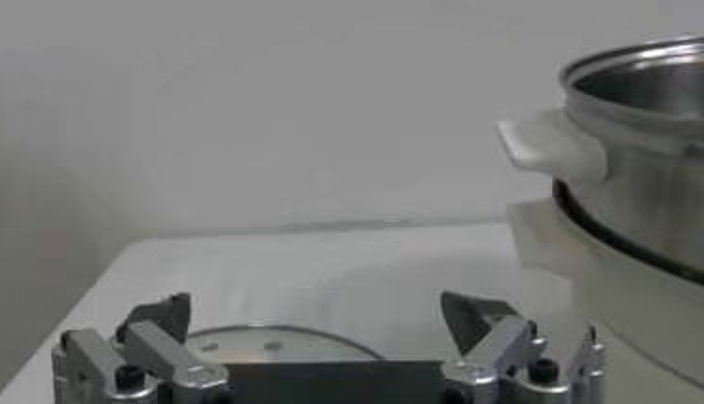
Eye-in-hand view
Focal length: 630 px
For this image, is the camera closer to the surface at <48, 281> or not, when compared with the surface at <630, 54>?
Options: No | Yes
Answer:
No
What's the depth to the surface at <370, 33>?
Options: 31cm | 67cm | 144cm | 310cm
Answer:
67cm
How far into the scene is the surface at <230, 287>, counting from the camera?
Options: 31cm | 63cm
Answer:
63cm
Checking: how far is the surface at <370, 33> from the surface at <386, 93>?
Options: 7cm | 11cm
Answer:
7cm
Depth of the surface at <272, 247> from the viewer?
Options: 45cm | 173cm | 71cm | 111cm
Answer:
71cm
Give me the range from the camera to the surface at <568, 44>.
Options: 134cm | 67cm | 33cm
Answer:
67cm
